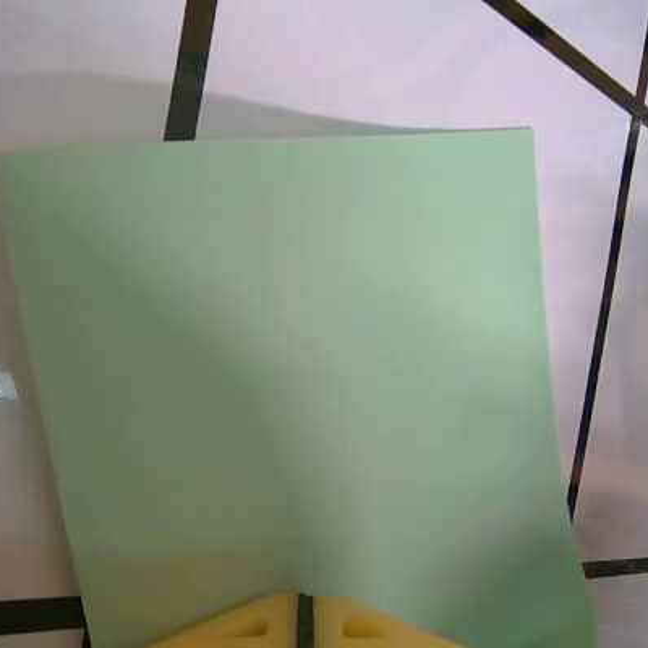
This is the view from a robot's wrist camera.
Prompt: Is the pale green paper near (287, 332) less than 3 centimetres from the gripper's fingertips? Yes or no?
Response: no

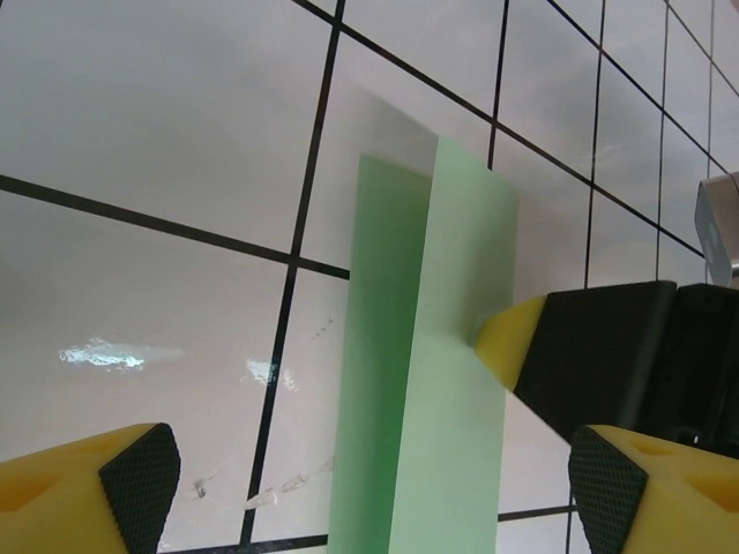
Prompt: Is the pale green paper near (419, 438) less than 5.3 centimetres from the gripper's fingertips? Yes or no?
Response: no

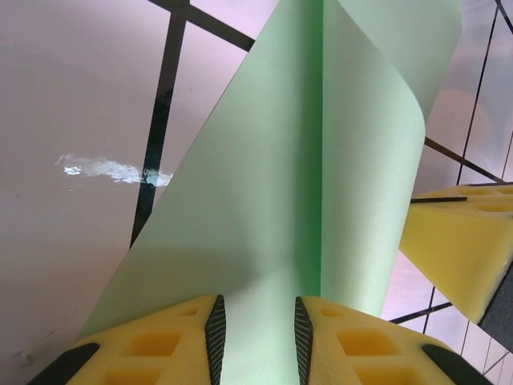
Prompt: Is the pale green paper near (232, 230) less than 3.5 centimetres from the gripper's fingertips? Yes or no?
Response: yes

